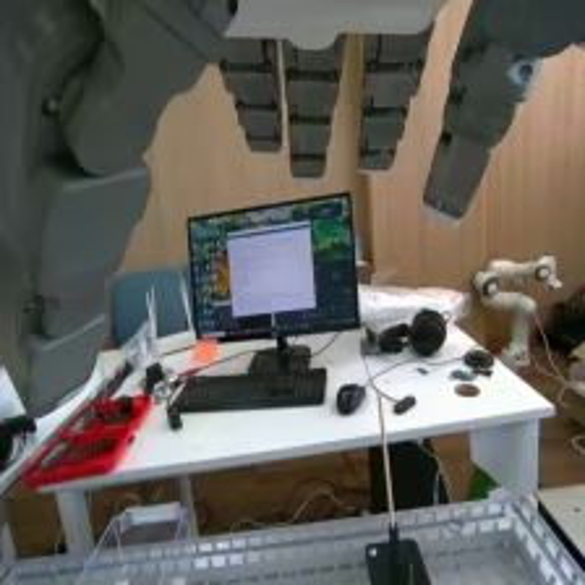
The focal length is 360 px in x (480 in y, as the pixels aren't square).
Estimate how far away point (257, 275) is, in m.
1.162
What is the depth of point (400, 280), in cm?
267.5
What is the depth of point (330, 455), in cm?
200.3
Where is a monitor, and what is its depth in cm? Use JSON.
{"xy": [280, 270], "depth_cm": 115.0}
